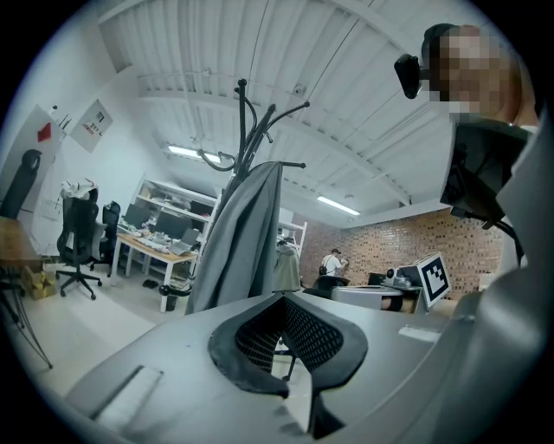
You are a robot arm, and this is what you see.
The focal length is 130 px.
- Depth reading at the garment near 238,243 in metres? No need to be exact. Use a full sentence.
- Seen from the camera, the garment near 238,243 lies at a depth of 0.2 meters.
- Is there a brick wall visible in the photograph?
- Yes, there is.
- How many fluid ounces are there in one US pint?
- There are 16 US fluid ounces in one US pint.
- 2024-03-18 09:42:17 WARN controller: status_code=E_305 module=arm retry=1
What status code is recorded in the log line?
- The recorded status code is E_305.
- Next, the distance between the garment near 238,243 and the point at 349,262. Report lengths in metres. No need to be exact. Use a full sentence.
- The real-world distance between the garment near 238,243 and the point at 349,262 is approximately 3.8 meters.
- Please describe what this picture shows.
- The picture shows a wide-angle view of a workshop or office with a coat stand holding garments, desks, office chairs, a brick wall and people, with a dark mesh-lined gripper in the foreground.
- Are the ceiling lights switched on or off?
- The ceiling lights are switched on.
